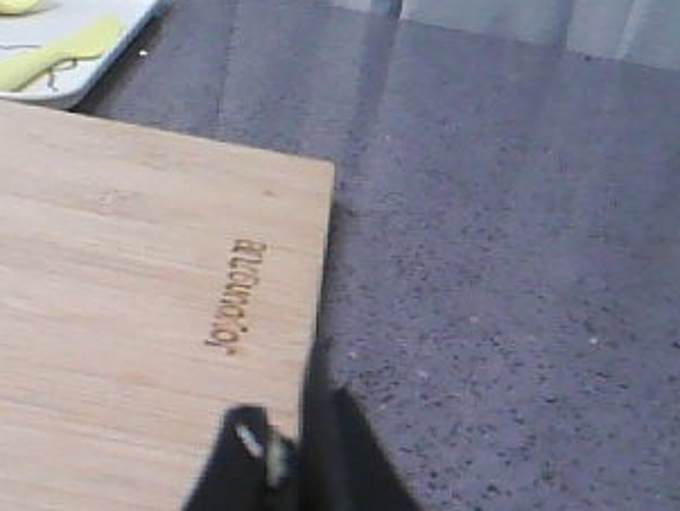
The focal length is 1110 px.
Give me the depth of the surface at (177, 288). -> It's roughly 0.316 m from the lens.
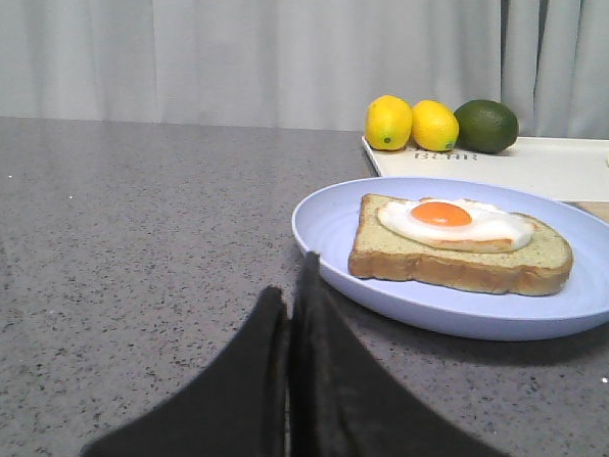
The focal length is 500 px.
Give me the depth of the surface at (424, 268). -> It's roughly 0.320 m from the lens.
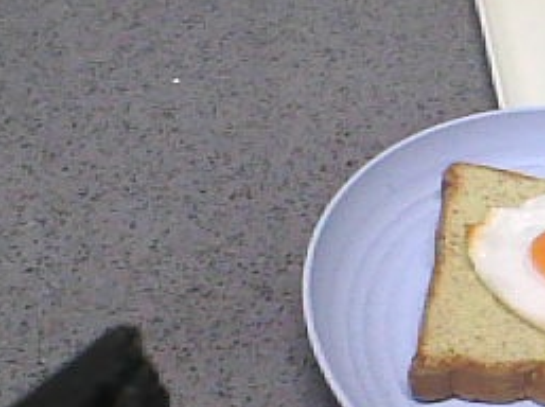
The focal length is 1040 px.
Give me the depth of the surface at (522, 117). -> It's roughly 0.454 m from the lens.
